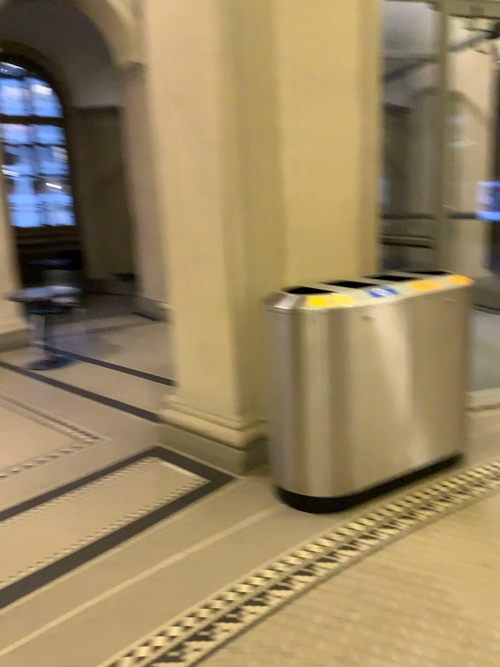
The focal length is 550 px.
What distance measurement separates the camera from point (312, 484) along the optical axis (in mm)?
2537

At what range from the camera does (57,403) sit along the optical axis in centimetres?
410

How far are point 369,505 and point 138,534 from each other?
41.8 inches

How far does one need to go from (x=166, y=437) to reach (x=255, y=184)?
62.0 inches

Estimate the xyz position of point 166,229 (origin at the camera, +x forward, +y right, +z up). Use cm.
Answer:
(302, -45, 53)

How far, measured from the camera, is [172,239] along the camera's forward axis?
299 cm

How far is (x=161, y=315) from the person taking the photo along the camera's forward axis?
3242 mm

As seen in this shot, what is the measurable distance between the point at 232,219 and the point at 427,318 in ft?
3.68

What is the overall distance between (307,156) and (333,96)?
377 mm

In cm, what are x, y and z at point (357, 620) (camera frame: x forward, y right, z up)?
(188, 37, -100)

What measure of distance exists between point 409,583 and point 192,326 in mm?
1633

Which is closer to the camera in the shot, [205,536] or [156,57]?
[205,536]

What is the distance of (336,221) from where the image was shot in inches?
126

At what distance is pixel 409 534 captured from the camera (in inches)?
92.4

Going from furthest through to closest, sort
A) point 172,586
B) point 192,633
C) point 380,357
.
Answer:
1. point 380,357
2. point 172,586
3. point 192,633

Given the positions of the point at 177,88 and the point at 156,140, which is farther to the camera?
the point at 156,140

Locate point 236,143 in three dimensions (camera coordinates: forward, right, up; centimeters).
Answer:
(283, -6, 94)

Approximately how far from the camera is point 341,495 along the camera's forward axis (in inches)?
103

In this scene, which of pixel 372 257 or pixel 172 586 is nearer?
pixel 172 586

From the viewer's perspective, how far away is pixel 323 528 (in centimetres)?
241

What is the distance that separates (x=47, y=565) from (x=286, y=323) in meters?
1.40

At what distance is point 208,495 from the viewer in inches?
108

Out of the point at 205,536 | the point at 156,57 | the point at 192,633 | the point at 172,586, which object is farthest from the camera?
the point at 156,57
